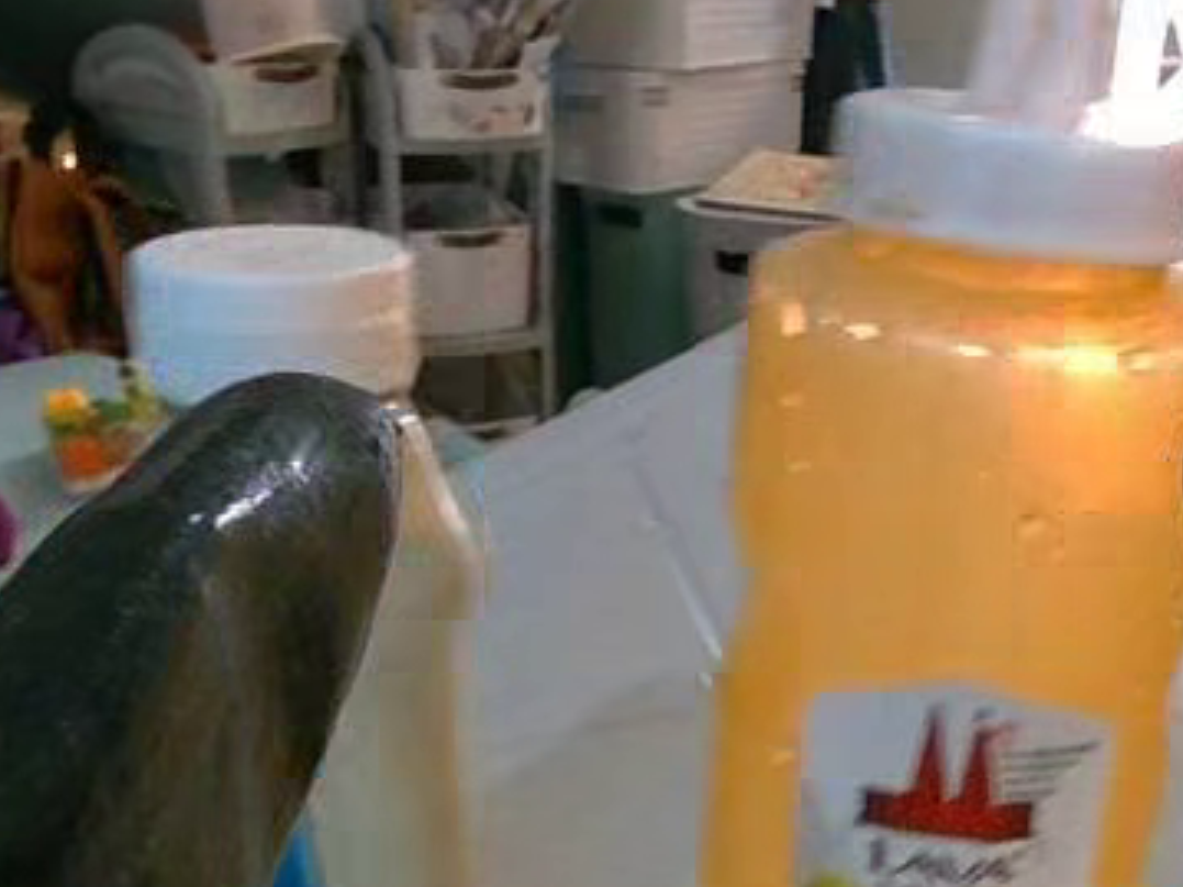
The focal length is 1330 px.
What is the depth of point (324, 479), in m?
0.08
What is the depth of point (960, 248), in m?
0.14
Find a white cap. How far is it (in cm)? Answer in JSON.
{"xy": [229, 301], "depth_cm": 17.8}
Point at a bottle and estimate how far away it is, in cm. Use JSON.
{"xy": [983, 361], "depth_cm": 13.2}
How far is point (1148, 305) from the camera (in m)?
0.13
